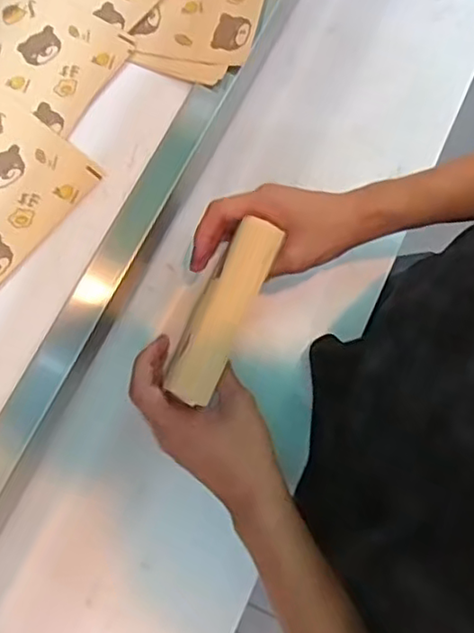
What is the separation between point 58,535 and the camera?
0.566 metres

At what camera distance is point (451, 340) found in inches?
14.06

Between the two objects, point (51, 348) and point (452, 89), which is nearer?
point (51, 348)

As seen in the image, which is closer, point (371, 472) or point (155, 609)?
point (371, 472)

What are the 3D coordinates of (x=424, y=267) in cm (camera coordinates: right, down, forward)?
(12.3, -3.4, 41.6)

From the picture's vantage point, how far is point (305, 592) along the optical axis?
0.433 meters

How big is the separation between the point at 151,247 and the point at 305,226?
173mm

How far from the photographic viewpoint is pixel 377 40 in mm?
659

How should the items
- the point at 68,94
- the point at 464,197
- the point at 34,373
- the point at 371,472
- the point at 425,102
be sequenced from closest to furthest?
the point at 371,472 < the point at 464,197 < the point at 68,94 < the point at 34,373 < the point at 425,102

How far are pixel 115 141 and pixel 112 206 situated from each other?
0.056 m

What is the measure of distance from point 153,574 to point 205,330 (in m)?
0.230

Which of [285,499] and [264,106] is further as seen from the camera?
[264,106]

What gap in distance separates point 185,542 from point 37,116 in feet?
1.257

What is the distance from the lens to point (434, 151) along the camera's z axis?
2.096ft

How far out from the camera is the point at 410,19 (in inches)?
26.10

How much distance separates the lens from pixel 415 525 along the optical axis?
0.324 m

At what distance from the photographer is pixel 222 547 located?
590mm

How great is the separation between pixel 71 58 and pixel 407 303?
34.0 centimetres

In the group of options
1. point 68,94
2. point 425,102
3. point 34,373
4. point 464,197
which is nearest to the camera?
point 464,197

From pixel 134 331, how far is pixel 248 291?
0.499ft

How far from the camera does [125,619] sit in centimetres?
56.4

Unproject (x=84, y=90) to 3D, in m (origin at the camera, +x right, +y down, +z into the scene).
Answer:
(-0.129, -0.189, 0.504)

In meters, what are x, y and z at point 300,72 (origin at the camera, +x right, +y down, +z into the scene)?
(0.067, -0.257, 0.631)
